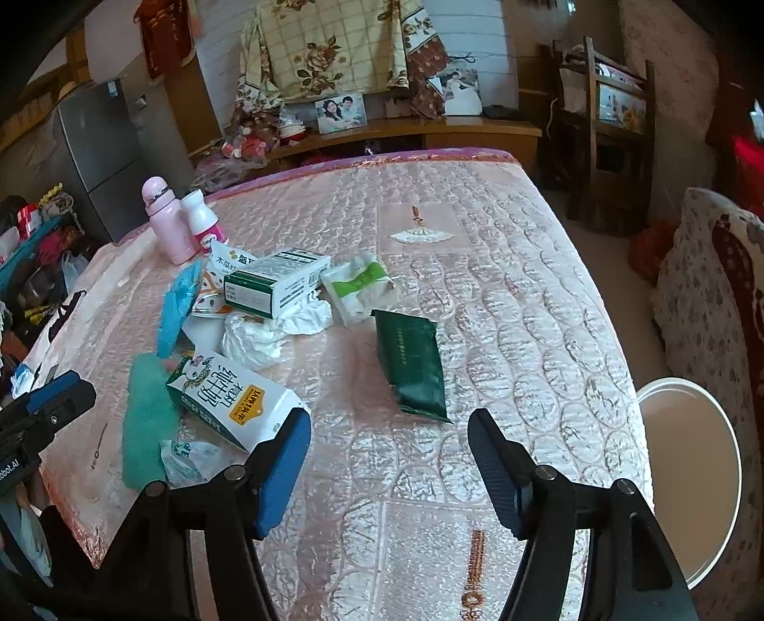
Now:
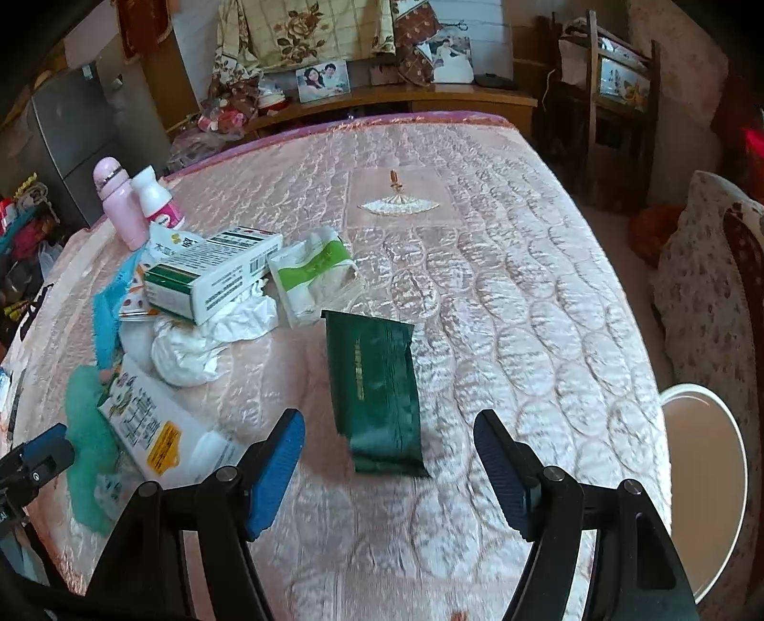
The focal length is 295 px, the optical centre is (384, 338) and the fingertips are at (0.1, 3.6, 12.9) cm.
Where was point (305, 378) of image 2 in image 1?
[356, 361]
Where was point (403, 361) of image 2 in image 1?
[430, 343]
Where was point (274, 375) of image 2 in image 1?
[330, 360]
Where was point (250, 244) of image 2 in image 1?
[308, 262]
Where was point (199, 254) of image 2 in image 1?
[269, 266]
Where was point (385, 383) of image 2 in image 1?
[420, 355]
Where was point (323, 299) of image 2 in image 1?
[370, 304]
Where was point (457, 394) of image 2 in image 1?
[469, 369]
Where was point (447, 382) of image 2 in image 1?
[461, 362]
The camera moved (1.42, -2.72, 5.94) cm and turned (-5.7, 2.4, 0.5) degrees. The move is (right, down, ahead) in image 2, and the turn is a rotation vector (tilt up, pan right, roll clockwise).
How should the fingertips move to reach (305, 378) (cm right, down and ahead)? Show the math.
Same point in image 1: (356, 361)
Lens distortion: small
With the camera's turn undone = (356, 361) rotated by (5.7, -2.4, -0.5) degrees = (344, 332)
Parallax in y = 332 - 378 = -46 px
Pixels from centre = 332 - 338 = -6 px
Depth = (focal length * move down - pixels from centre * move ahead) / parallax = (295 * (-2.72) - (-6) * 5.94) / (-46) = (-802.4 - (-35.64)) / (-46) = -766.76 / (-46) = 16.7 cm
Right of the camera = (x - centre x) * depth / focal length = (305 - 384) * 16.7 / 295 = -4.5 cm
Down from the camera = (y - centre y) * depth / focal length = (378 - 338) * 16.7 / 295 = 2.3 cm
Offset = (right, down, depth) - fingertips = (-4.5, 2.3, 16.7) - (0.1, 3.6, 12.9) = (-4.6, -1.3, 3.8) cm
Would the fingertips close on that exact spot? no
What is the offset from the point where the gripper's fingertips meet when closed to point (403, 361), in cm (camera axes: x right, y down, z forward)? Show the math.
Same point in image 1: (430, 343)
Lens distortion: small
With the camera's turn undone = (430, 343) rotated by (5.7, -2.4, -0.5) degrees = (417, 313)
Parallax in y = 313 - 361 = -48 px
Pixels from centre = 313 - 338 = -25 px
Depth = (focal length * move down - pixels from centre * move ahead) / parallax = (295 * (-2.72) - (-25) * 5.94) / (-48) = (-802.4 - (-148.5)) / (-48) = -653.9 / (-48) = 13.6 cm
Right of the camera = (x - centre x) * depth / focal length = (403 - 384) * 13.6 / 295 = 0.9 cm
Down from the camera = (y - centre y) * depth / focal length = (361 - 338) * 13.6 / 295 = 1.1 cm
Offset = (right, down, depth) - fingertips = (0.9, 1.1, 13.6) - (0.1, 3.6, 12.9) = (0.8, -2.5, 0.7) cm
Would the fingertips close on that exact spot? no
